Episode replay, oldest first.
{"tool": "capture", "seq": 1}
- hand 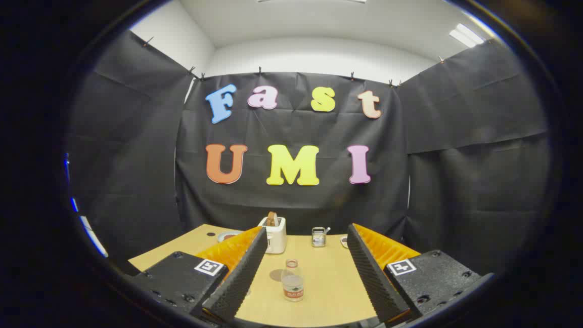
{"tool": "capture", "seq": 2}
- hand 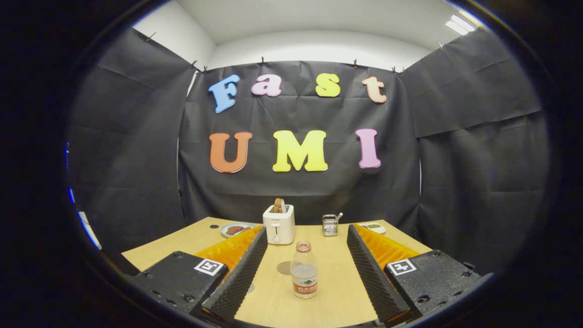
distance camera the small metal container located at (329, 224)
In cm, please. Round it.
72

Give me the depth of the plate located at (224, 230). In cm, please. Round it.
72

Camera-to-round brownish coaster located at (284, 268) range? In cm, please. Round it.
45

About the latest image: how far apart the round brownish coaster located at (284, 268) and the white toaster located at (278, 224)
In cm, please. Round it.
21

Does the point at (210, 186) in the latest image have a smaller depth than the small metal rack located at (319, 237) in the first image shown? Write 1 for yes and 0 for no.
0

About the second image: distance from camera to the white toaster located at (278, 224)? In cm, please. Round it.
62

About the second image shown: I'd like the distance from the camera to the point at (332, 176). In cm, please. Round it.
100

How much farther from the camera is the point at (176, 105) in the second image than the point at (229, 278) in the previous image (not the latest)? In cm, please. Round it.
95

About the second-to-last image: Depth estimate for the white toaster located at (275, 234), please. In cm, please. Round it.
67

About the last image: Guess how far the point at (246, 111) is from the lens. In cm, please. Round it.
110

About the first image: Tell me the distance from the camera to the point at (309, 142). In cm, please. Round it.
112

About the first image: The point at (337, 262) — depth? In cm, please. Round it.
56

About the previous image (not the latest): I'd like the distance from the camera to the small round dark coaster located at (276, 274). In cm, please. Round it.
50

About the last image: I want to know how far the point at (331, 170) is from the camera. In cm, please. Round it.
100

